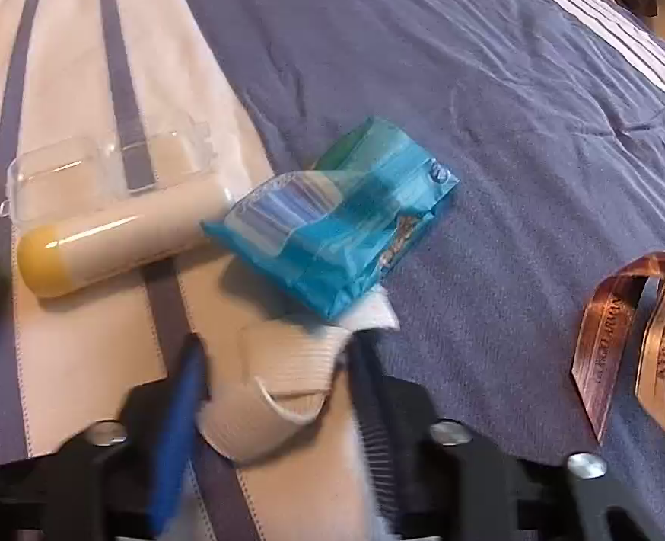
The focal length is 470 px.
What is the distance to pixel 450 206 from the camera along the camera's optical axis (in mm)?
175

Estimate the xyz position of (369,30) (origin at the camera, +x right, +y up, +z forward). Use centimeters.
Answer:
(2.5, 14.0, 25.0)

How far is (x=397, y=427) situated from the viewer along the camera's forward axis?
8.6 centimetres

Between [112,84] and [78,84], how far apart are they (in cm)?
1.7

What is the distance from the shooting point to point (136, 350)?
11.9 centimetres

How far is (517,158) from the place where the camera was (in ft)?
0.666

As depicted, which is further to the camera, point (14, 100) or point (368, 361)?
point (14, 100)

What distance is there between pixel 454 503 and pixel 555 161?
18.9cm

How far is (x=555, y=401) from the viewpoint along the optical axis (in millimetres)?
133

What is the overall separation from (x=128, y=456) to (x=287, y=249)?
69 millimetres

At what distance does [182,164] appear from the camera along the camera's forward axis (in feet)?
0.521

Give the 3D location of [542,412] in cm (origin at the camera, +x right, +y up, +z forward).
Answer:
(6.5, -4.4, 13.0)

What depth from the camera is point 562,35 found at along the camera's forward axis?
37.3cm

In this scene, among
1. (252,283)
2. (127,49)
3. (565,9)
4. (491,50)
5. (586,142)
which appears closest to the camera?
(252,283)

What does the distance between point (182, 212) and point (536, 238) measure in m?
0.131

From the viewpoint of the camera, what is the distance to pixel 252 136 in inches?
6.86

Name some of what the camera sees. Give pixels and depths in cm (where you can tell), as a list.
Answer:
- yellow cap [42,262]: 11.1 cm
- white crumpled strip [287,378]: 11.4 cm
- blue snack wrapper [340,225]: 13.5 cm
- clear plastic shell [112,168]

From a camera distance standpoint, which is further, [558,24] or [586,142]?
[558,24]
